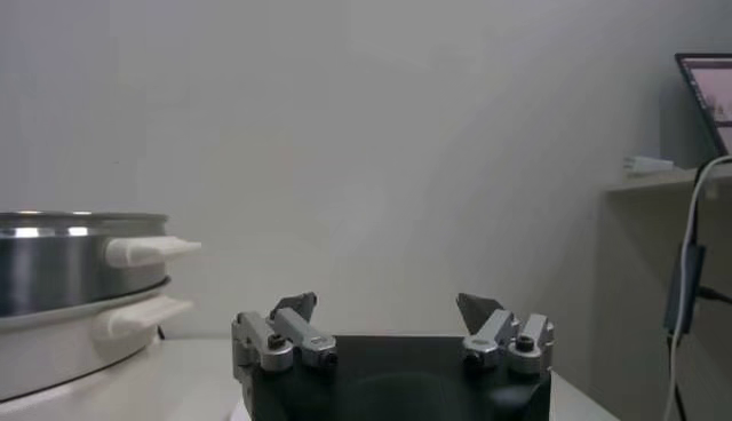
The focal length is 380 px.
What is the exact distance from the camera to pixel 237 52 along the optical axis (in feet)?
2.287

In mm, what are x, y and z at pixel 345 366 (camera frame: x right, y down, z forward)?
(-9, 59, 147)

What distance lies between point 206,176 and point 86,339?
434mm

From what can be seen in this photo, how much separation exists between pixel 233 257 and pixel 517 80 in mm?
631

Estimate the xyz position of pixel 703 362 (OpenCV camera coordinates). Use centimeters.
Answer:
(63.2, 27.8, 71.3)

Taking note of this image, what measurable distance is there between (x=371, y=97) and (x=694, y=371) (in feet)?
2.644

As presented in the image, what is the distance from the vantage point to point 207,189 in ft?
2.270

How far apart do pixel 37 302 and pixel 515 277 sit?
27.08 inches

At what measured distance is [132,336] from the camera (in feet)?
1.120

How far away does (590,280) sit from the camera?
0.732 m

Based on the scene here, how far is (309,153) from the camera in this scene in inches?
27.61

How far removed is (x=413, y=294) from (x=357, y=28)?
509 mm

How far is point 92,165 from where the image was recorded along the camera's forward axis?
0.684 metres

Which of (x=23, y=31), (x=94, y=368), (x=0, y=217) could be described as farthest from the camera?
(x=23, y=31)

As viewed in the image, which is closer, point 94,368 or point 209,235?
point 94,368

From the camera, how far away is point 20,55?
0.680 metres

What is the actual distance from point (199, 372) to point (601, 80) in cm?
87.0

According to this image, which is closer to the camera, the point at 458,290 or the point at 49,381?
the point at 49,381

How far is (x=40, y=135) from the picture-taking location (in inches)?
26.80

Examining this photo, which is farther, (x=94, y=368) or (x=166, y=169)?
(x=166, y=169)

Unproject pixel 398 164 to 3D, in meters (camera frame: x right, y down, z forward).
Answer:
(0.053, -0.095, 0.710)

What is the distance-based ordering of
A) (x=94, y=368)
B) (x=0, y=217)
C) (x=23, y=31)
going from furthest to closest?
(x=23, y=31), (x=94, y=368), (x=0, y=217)

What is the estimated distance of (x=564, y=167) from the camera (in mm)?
731
